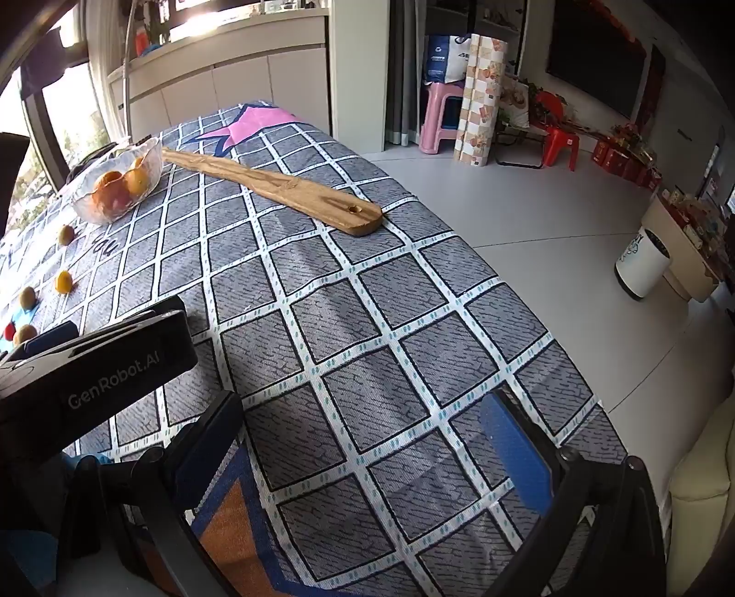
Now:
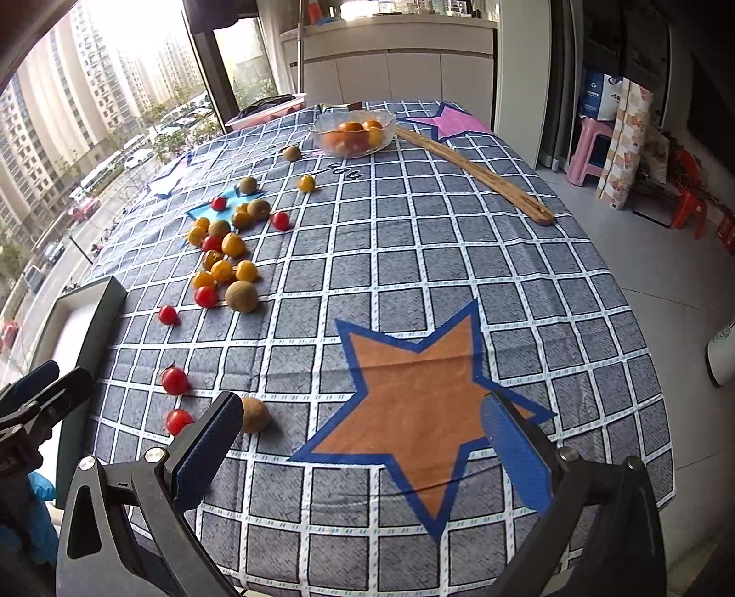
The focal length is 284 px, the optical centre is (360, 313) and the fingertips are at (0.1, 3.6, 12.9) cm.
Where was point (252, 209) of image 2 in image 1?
[19, 340]
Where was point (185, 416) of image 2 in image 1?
out of view
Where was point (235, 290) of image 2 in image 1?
out of view
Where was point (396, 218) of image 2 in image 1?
[135, 311]
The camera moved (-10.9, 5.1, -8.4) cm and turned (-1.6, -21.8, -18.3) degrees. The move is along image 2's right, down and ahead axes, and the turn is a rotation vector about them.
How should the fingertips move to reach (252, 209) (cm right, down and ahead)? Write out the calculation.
In image 1: (19, 340)
Lens distortion: too large to triangulate
Estimated depth ≈ 28.4 cm
Right of the camera ≈ -12.0 cm
Down from the camera ≈ -11.6 cm
Offset = (right, down, depth) - fingertips = (-12.0, -11.6, 28.4) - (0.1, 3.6, 12.9) = (-12.1, -15.2, 15.5) cm
Is that point where the fingertips would close? no
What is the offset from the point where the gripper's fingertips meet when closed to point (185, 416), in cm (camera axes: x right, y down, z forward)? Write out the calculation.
In image 1: out of view, so can't triangulate
Estimated depth ≈ 16.2 cm
Right of the camera ≈ -12.3 cm
Down from the camera ≈ 7.2 cm
Offset = (right, down, depth) - fingertips = (-12.3, 7.2, 16.2) - (0.1, 3.6, 12.9) = (-12.4, 3.6, 3.3) cm
Is that point where the fingertips would close? no
